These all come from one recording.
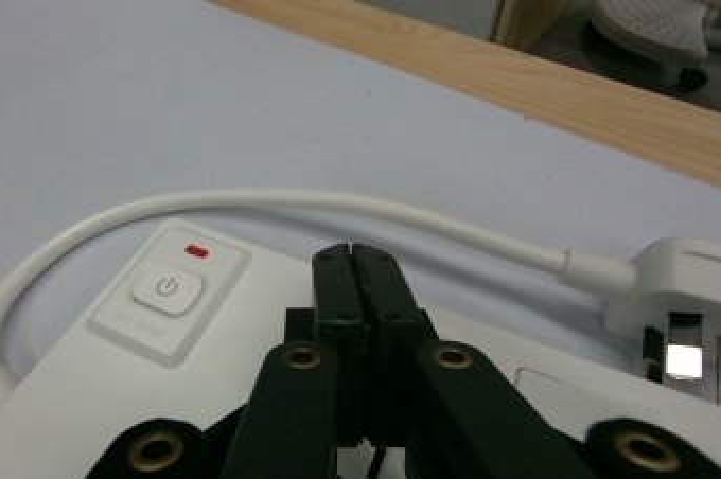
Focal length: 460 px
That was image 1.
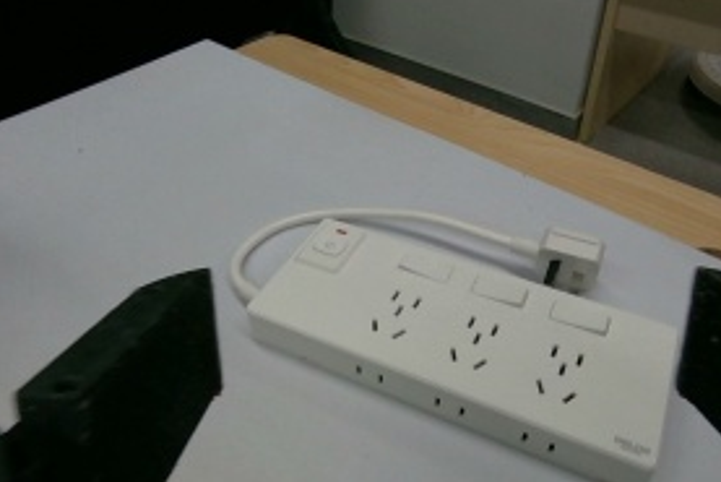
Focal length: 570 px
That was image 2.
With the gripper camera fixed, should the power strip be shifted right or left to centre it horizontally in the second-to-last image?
right
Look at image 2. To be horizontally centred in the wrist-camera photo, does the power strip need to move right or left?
left
